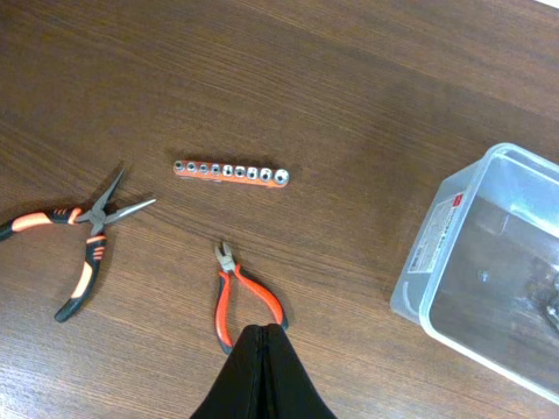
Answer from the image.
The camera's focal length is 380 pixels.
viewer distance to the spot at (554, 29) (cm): 48
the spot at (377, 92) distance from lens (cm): 44
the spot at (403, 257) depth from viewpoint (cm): 42
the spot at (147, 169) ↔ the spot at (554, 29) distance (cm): 53
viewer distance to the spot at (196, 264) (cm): 39
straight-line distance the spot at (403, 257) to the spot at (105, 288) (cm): 32
